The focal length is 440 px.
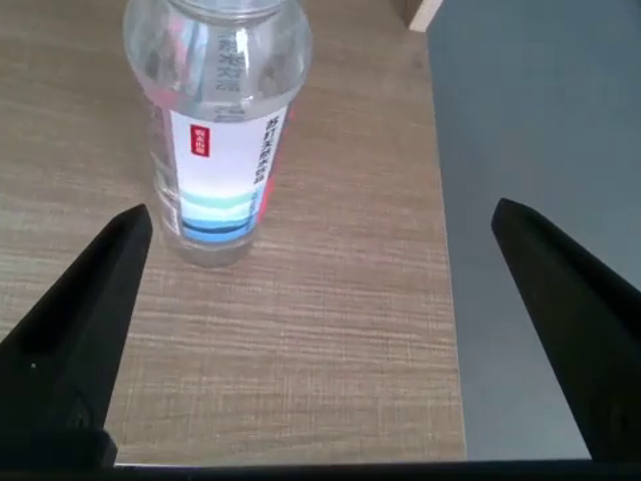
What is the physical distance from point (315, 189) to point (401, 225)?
0.221 feet

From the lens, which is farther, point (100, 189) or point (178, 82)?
point (100, 189)

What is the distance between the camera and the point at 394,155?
33.7 centimetres

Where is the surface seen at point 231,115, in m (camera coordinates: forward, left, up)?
(0.150, 0.032, 0.044)

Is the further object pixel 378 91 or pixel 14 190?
pixel 378 91

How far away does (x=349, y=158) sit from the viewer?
0.325m

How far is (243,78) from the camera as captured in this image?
0.146m

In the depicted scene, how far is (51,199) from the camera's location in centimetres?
25.4

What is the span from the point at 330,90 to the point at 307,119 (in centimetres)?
3.6

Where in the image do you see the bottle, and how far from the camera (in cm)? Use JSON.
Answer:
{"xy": [215, 120], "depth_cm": 15.0}

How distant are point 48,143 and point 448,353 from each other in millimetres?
295

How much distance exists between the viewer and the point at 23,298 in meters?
0.229

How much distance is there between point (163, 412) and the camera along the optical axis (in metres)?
0.230

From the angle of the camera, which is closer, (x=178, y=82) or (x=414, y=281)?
(x=178, y=82)

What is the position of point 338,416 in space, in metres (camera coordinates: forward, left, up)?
(0.257, -0.010, -0.104)

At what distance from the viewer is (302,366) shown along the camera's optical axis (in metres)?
0.261

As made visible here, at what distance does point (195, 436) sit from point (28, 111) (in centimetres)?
23.2

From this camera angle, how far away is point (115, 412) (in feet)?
0.728
